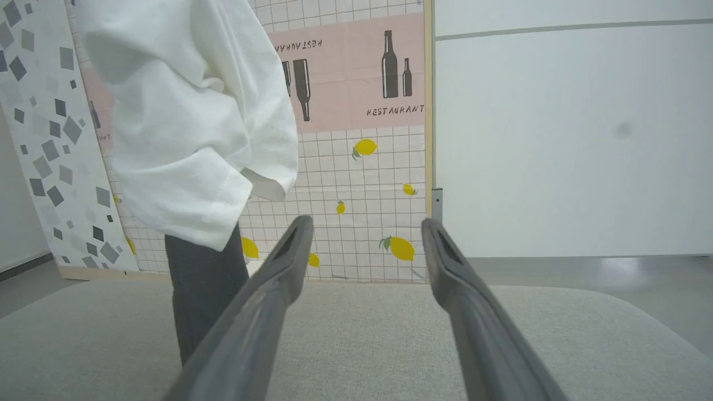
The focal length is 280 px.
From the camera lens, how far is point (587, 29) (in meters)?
0.89

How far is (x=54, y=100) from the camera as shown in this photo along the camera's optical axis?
1.09 metres

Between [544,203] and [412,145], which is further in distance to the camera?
[544,203]

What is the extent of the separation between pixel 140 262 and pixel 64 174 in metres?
0.52

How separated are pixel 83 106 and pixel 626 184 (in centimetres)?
214.1

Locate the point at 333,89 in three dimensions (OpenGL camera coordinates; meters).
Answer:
(-0.067, 0.352, -0.892)

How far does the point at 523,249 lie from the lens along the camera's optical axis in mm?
1118

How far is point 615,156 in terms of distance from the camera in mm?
969

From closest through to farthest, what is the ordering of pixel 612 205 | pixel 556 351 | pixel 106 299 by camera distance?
pixel 556 351
pixel 106 299
pixel 612 205

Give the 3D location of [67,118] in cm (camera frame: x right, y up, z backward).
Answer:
(-120.7, 33.2, -110.5)

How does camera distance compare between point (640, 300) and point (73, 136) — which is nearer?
point (640, 300)

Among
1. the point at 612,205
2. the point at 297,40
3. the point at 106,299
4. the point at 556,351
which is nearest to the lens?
the point at 556,351

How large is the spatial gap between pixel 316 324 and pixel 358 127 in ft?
2.19

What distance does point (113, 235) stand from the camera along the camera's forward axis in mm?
1234

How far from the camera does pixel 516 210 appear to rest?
1083mm

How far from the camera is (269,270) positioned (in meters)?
0.09

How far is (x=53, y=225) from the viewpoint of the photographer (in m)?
1.30

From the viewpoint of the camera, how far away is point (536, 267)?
112.9cm

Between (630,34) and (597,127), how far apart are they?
1.032ft

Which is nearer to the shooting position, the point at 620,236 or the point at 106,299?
the point at 106,299

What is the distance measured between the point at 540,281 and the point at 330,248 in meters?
0.86

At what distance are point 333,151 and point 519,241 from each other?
83.5 cm

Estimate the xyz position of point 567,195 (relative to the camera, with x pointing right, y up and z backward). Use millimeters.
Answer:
(819, 8, -1034)
